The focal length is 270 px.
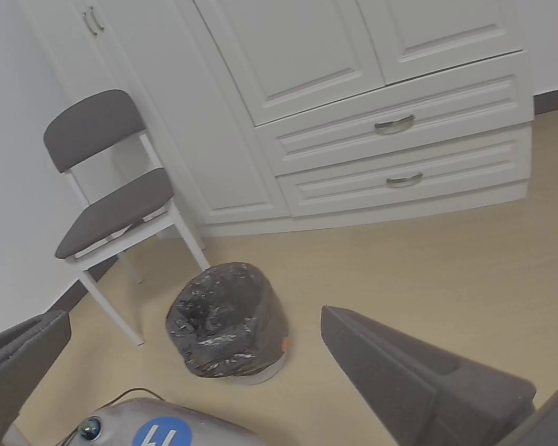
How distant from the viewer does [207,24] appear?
0.637 meters

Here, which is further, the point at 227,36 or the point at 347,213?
the point at 347,213

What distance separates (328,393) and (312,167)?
24.28 inches

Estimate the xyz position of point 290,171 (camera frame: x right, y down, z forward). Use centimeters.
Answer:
(3.9, -16.5, 90.2)

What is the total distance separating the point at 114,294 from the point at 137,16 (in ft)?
3.843

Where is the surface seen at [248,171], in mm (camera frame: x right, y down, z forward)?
(-103, -179, 953)

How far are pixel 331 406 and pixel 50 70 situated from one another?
5.934ft

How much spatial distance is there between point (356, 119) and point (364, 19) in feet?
0.862

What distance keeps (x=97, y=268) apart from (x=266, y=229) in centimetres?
92.4

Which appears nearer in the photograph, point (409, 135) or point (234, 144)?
point (409, 135)

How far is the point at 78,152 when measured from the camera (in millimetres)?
782

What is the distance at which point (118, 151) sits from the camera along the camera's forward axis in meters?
1.039

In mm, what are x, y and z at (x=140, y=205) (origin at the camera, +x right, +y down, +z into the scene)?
(-360, -40, 653)

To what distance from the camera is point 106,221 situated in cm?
65.0

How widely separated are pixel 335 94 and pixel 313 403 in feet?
2.461

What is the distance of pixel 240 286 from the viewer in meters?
0.661

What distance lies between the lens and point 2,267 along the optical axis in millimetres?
770

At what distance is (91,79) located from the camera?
822 millimetres

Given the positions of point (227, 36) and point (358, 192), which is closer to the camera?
point (227, 36)

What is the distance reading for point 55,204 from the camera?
3.340 ft

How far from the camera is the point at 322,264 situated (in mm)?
912
